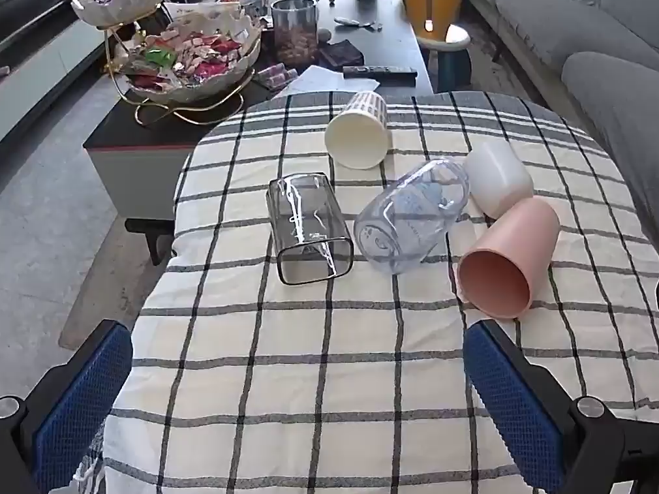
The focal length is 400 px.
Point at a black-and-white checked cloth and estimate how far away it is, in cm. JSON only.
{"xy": [300, 451], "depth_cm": 25.5}
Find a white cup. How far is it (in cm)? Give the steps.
Pixel: (358, 136)
Edges: (324, 135), (387, 127)
Apparent size = √((387 − 324)² + (135 − 127)²) = 64 px
Physical size ≈ 7.1 cm
Distance from the camera = focal length × physical size / apparent size = 400 × 7.1 / 64 = 44.4 cm
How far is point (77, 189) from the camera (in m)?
1.27
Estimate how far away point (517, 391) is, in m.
0.07
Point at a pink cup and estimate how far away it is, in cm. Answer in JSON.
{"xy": [503, 271], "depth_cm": 32.6}
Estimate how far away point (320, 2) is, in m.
1.21
